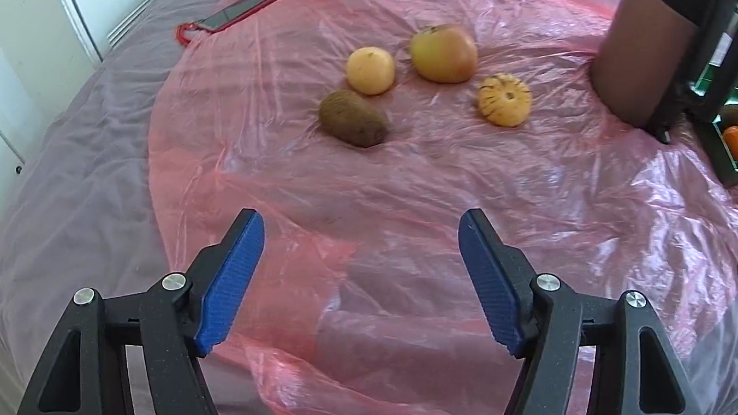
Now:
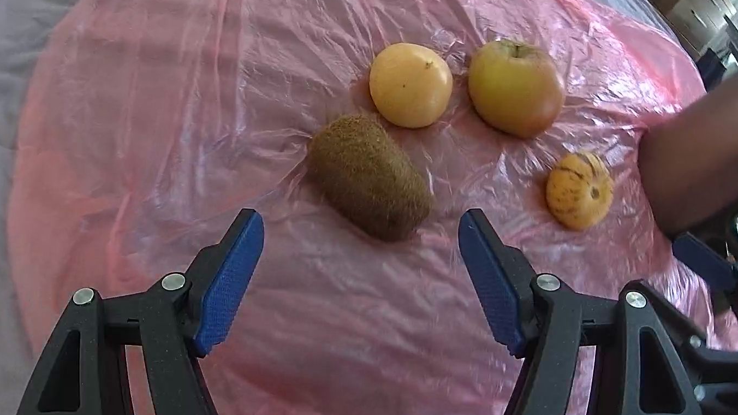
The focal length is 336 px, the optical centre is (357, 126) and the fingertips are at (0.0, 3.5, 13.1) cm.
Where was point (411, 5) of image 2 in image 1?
[369, 29]
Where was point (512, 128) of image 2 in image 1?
[445, 79]
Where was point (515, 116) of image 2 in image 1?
[442, 71]
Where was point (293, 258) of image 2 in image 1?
[313, 163]
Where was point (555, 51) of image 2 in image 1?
[483, 23]
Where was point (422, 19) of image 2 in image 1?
[376, 34]
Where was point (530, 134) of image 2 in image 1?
[462, 79]
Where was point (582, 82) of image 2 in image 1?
[508, 35]
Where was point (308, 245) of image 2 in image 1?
[319, 156]
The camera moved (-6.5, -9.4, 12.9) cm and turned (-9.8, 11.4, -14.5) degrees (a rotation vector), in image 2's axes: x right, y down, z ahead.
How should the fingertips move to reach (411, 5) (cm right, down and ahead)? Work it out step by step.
Match in image 1: (369, 29)
Lens distortion: small
Corrected for the turn = (369, 29) rotated by (9.8, -11.4, 14.5) degrees = (334, -39)
Shift in x = 334 − 411 = -77 px
Pixels from centre = 334 − 357 = -23 px
Depth = (focal length × move right − pixels from centre × move ahead) ÷ shift = (336 × (-6.5) − (-23) × 12.9) ÷ (-77) = (-2184 − (-296.7)) ÷ (-77) = -1887.3 ÷ (-77) = 24.5 cm
Right of the camera ≈ 4.2 cm
Down from the camera ≈ -9.3 cm
Offset = (right, down, depth) − fingertips = (4.2, -9.3, 24.5) − (0.0, 3.5, 13.1) = (4.2, -12.8, 11.4) cm
Would closing now pinch that exact spot? no
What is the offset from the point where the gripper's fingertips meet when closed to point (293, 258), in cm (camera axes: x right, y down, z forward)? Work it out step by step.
Match in image 1: (313, 163)
Lens distortion: small
Corrected for the turn = (313, 163) rotated by (9.8, -11.4, 14.5) degrees = (242, 85)
Shift in y = 85 − 258 = -173 px
Pixels from centre = 85 − 126 = -41 px
Depth = (focal length × move down − pixels from centre × move ahead) ÷ shift = (336 × (-9.4) − (-41) × 12.9) ÷ (-173) = (-3158.4 − (-528.9)) ÷ (-173) = -2629.5 ÷ (-173) = 15.2 cm
Right of the camera ≈ -3.1 cm
Down from the camera ≈ 6.4 cm
Offset = (right, down, depth) − fingertips = (-3.1, 6.4, 15.2) − (0.0, 3.5, 13.1) = (-3.1, 2.9, 2.1) cm
Would closing now pinch that exact spot? no
